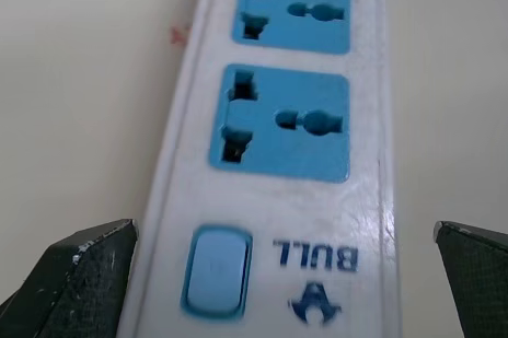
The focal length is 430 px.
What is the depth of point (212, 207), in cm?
9.2
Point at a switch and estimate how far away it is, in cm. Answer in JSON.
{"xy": [218, 270], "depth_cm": 8.5}
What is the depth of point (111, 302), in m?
0.085
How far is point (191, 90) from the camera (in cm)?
10.6
